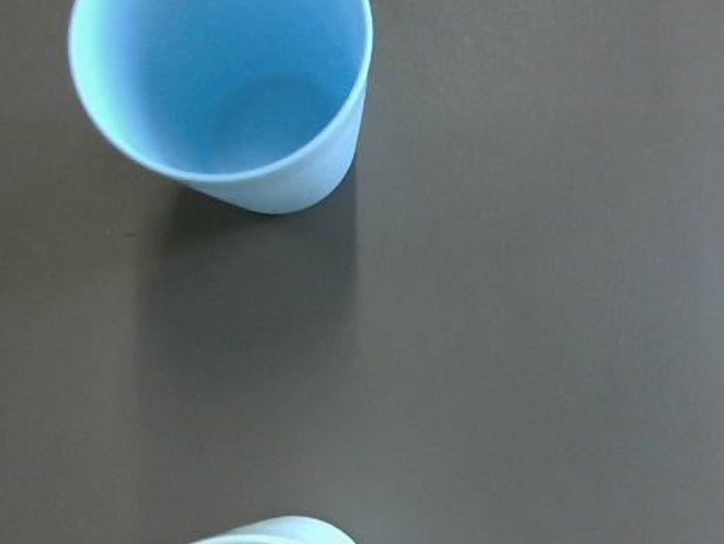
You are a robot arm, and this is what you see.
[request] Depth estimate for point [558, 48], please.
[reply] 26.6 centimetres.
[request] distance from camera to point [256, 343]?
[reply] 25.6 centimetres.
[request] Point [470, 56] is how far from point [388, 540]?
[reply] 17.7 centimetres.
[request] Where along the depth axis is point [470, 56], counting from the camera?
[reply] 26.8 centimetres.
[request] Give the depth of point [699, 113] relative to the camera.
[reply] 25.9 centimetres.
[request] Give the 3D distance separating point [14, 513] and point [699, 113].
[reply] 28.2 centimetres.
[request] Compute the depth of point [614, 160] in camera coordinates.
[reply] 25.8 centimetres.
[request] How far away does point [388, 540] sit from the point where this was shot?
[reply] 24.3 centimetres.
